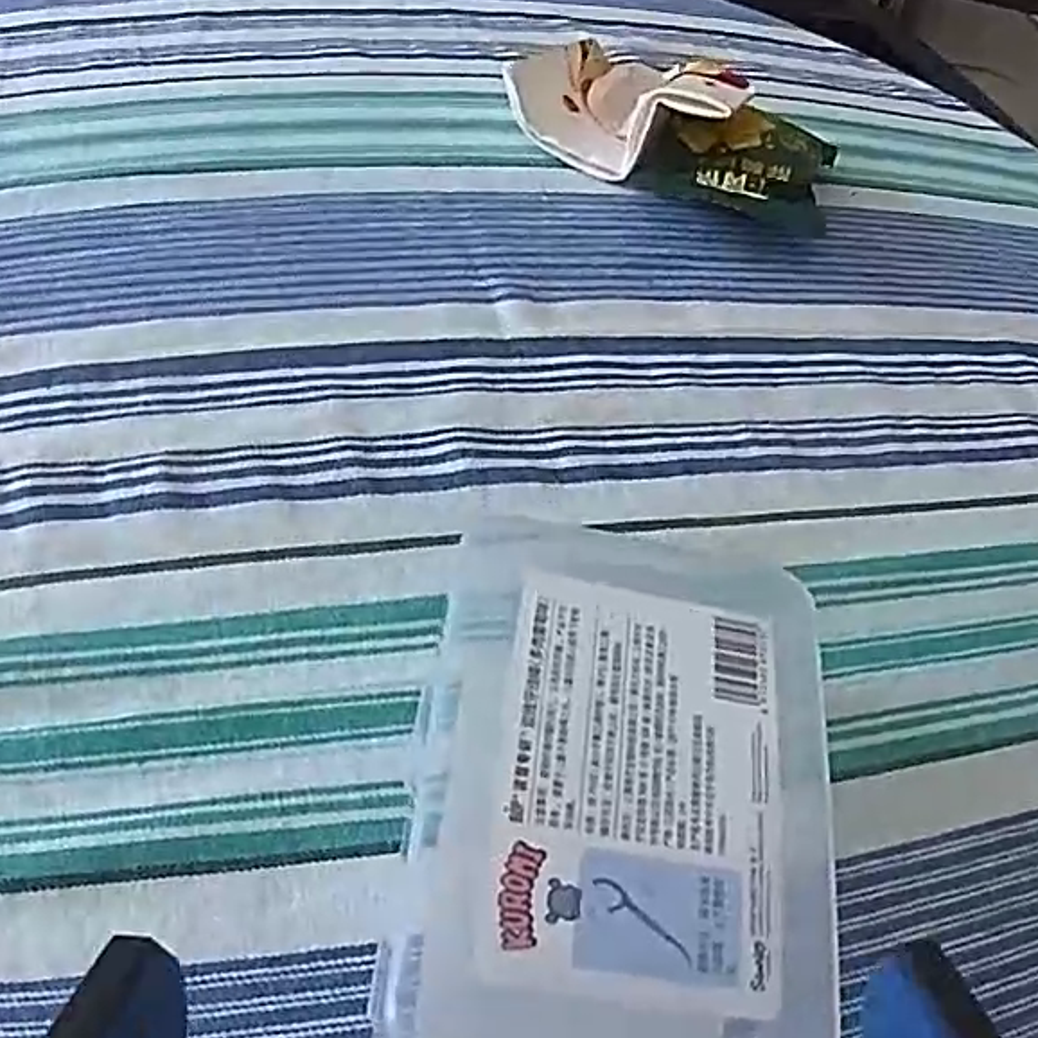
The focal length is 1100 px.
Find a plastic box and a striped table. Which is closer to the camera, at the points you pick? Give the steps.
Plastic box: at (613, 835), depth: about 14.2 cm
Striped table: at (0, 482), depth: about 19.9 cm
Comparison: 14.2 < 19.9
Answer: plastic box
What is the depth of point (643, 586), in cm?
16.8
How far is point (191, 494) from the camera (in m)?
0.21
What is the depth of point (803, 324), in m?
0.28
